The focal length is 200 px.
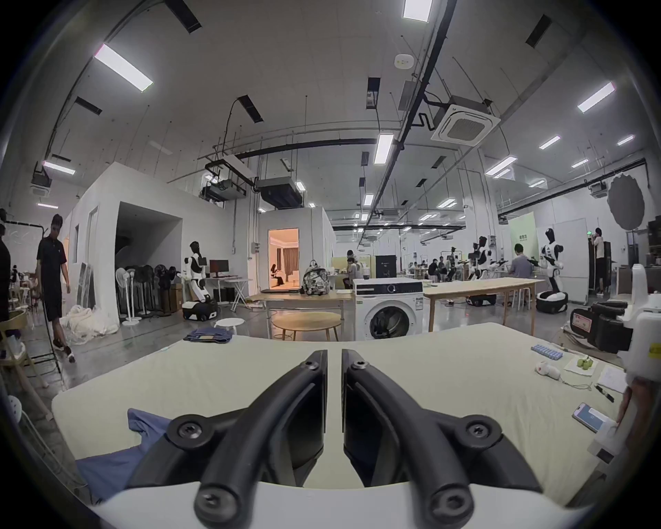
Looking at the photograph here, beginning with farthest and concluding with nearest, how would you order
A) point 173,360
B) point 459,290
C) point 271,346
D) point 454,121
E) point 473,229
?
point 473,229
point 454,121
point 459,290
point 271,346
point 173,360

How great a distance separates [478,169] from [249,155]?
24.612 ft

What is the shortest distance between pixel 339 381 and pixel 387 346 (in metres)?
0.41

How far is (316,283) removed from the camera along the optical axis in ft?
6.05

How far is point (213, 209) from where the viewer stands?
5.33m

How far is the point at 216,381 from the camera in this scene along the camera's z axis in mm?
575

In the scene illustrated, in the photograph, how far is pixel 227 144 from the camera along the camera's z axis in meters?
5.22

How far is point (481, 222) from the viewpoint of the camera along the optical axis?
5.38 meters

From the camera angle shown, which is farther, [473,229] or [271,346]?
[473,229]

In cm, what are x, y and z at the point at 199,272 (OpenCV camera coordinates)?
(-264.2, 15.1, 337.3)

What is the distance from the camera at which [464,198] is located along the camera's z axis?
5.89 meters

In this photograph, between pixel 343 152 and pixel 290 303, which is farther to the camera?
pixel 343 152

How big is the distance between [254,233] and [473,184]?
802.9 centimetres

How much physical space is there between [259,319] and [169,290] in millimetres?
2513

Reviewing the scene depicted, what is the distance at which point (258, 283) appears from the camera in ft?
21.89

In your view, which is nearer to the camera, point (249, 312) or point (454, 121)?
point (454, 121)

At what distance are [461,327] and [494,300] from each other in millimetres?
3700

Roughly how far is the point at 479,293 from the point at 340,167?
304.08 inches

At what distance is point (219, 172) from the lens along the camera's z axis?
4.75 m

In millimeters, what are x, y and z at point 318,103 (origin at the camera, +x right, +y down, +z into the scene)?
(-327, -4313, 4066)

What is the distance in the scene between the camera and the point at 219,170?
476.3 centimetres

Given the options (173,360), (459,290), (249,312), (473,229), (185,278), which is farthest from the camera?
(473,229)

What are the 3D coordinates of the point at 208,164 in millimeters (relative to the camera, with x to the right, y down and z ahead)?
(-3131, -2581, 3978)
